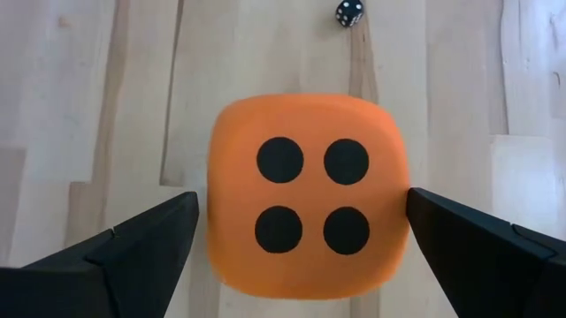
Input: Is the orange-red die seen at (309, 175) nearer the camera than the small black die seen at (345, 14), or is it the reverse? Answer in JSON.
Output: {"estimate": "orange-red die"}
